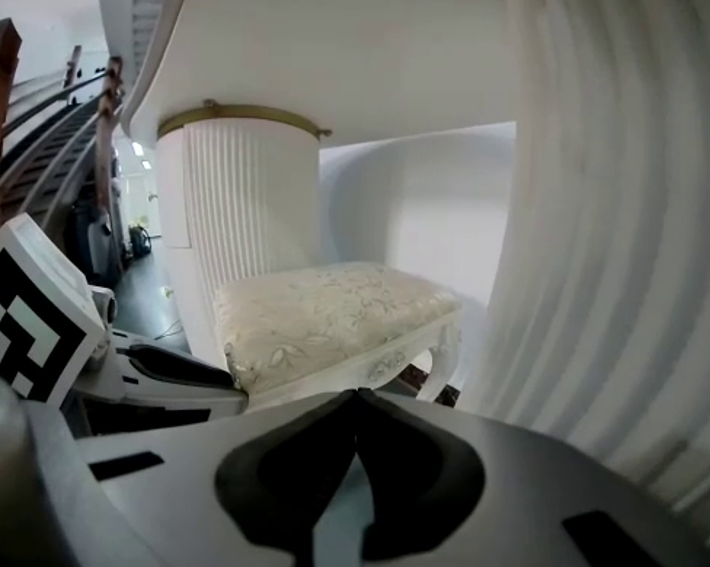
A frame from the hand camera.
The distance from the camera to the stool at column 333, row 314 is 24.3 centimetres.
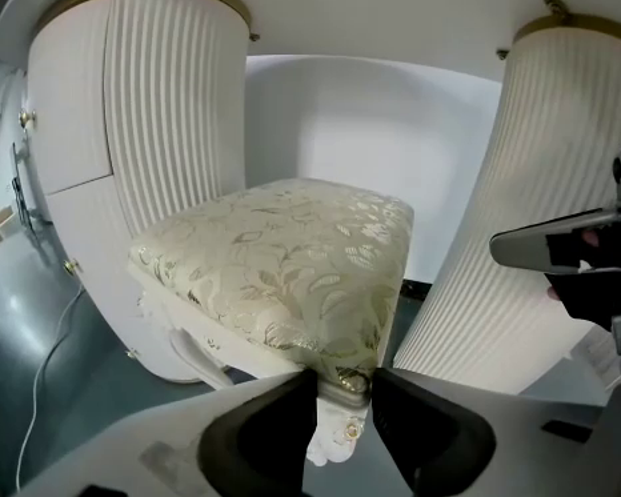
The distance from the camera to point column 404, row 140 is 42.7 centimetres.
